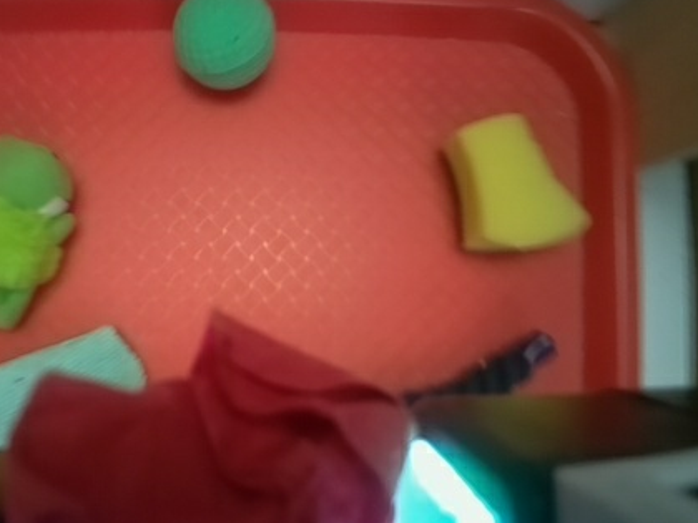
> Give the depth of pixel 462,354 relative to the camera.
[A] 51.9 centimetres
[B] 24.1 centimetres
B
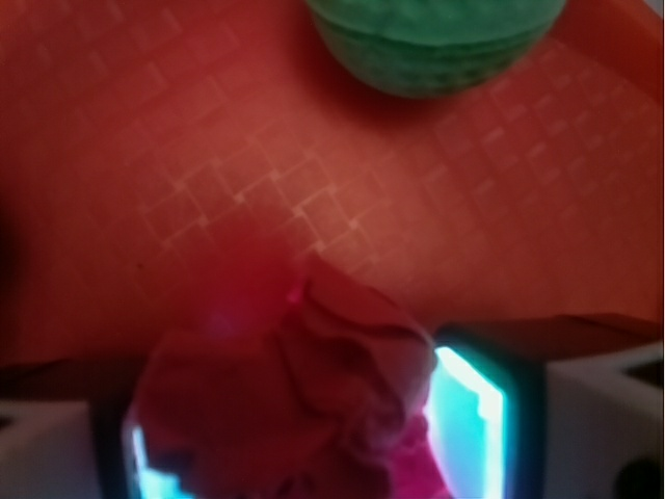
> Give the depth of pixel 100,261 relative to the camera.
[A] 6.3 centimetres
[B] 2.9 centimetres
A
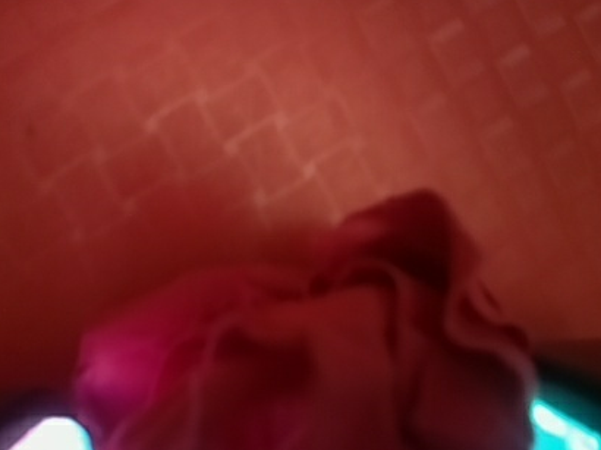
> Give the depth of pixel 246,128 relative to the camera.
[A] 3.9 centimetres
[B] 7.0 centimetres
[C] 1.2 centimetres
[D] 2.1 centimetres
B
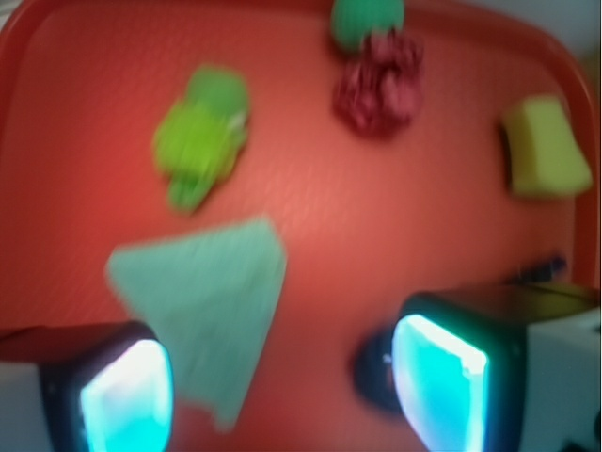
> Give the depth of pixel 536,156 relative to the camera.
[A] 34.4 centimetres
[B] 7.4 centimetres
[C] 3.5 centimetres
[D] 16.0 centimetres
D
